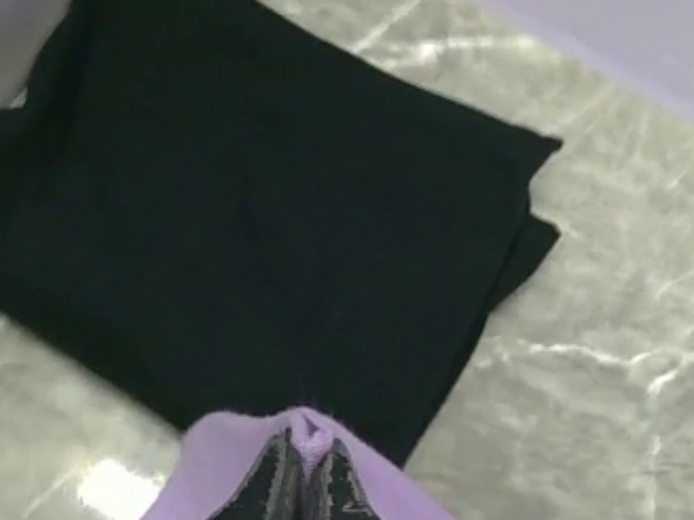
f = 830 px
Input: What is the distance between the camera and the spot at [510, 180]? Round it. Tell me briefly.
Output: Roughly 0.39 m.
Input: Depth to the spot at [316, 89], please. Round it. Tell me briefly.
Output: Roughly 0.41 m.
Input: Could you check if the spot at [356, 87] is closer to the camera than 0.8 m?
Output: Yes
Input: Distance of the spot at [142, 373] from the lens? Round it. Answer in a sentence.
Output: It's 0.34 m away.
